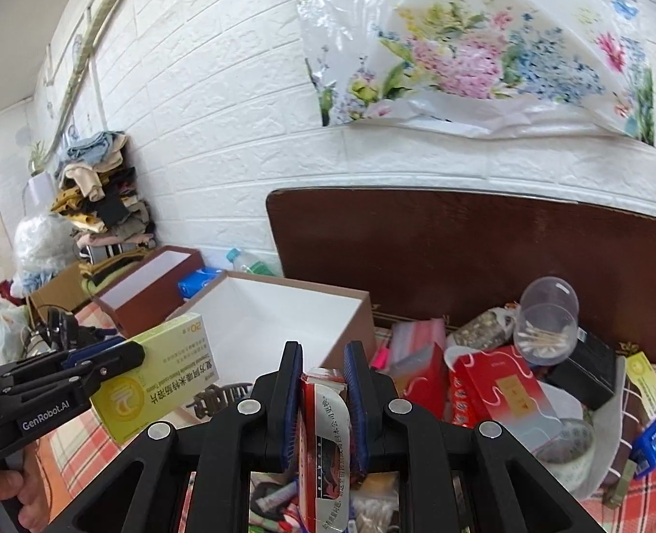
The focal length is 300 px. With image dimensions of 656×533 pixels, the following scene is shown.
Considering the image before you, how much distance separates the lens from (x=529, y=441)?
0.203 metres

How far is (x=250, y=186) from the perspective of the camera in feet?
1.769

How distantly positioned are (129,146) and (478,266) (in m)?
0.912

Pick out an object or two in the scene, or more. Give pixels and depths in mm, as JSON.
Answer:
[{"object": "medicine box", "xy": [166, 378], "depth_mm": 196}, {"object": "cardboard box", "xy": [277, 310], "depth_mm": 534}]

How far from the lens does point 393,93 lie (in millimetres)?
297

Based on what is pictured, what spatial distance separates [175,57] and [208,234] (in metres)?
0.432

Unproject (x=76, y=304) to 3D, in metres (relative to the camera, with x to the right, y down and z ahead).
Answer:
(-1.006, 0.145, 0.870)

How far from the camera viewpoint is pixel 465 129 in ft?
0.994

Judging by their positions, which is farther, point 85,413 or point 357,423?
point 85,413

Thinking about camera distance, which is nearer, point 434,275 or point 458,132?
point 458,132

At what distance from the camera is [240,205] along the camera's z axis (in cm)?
57.8

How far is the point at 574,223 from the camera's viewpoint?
27.4cm

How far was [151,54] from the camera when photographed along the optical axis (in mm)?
470

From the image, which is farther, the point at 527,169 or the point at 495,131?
the point at 527,169

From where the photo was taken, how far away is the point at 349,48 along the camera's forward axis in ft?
0.903

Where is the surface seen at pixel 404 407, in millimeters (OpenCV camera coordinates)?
(21, 38, 73)

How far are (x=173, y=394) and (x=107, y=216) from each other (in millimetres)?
696

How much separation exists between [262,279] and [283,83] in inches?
13.00
